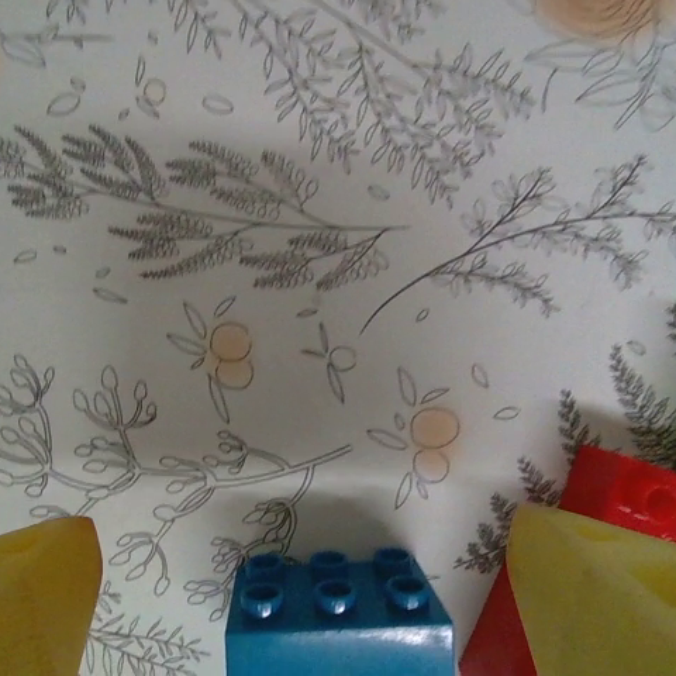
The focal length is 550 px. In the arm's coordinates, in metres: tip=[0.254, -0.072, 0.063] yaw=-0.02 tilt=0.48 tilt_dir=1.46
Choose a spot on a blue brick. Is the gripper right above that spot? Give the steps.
Blue brick: pixel (338, 613)
Going straight down, the gripper lands at: (293, 474)
Offset right in the image ≈ 0.008 m
Offset up in the image ≈ -0.024 m
Image right, in the arm's axes = (cos(yaw), sin(yaw)) = (cos(-0.02), sin(-0.02)) = (1.000, -0.020)
Image up, in the arm's axes = (-sin(yaw), cos(yaw)) = (0.020, 1.000)
Move = offset right * image right + offset up * image up = 0.008 * (1.000, -0.020) + (-0.024) * (0.020, 1.000) = (0.008, -0.024) m
New position = tip + move = (0.254, -0.072) + (0.008, -0.024) = (0.262, -0.096) m
Length of the move = sqrt(0.008^2 + (-0.024)^2) = 0.025 m
Lined up (within 0.02 m)? 0.025 >= 0.02, so no
